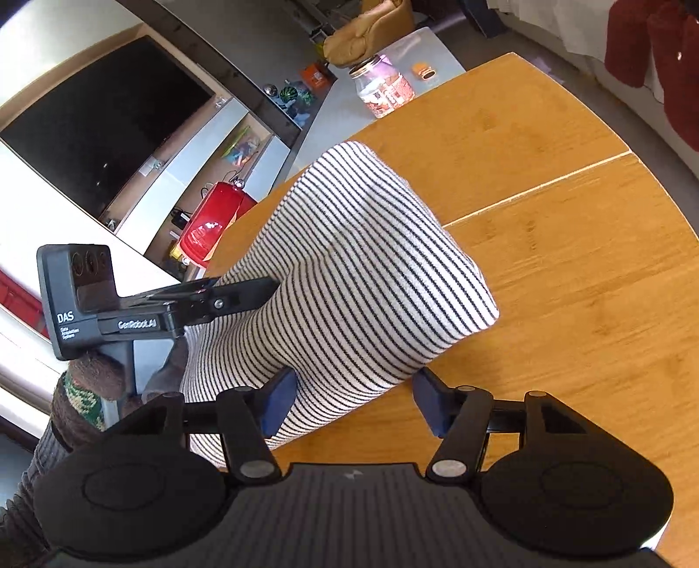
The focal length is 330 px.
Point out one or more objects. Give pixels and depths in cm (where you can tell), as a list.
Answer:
- wooden table [568, 262]: 14.4 cm
- striped garment [358, 262]
- TV [101, 131]: 138.2 cm

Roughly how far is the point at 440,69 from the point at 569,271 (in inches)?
32.09

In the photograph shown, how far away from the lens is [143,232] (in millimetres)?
1524

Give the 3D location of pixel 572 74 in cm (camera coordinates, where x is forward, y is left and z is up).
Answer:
(89.9, -92.5, 93.5)

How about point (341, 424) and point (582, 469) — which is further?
point (341, 424)

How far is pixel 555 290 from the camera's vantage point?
143 millimetres

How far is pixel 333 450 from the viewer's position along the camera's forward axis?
179mm

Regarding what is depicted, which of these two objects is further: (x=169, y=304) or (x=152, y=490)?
(x=169, y=304)

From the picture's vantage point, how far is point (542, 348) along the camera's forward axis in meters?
0.134

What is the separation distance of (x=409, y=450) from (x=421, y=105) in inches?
14.68

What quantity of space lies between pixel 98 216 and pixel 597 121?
2.021 meters

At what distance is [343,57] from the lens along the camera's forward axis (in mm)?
1911

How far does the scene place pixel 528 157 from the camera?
0.647 feet

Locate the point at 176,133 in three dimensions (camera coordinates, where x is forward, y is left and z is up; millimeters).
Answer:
(1934, 1300, 1206)

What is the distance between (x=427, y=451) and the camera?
0.144m

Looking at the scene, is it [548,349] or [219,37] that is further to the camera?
[219,37]

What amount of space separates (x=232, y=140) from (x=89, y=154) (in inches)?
51.02

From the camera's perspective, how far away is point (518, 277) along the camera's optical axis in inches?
6.35
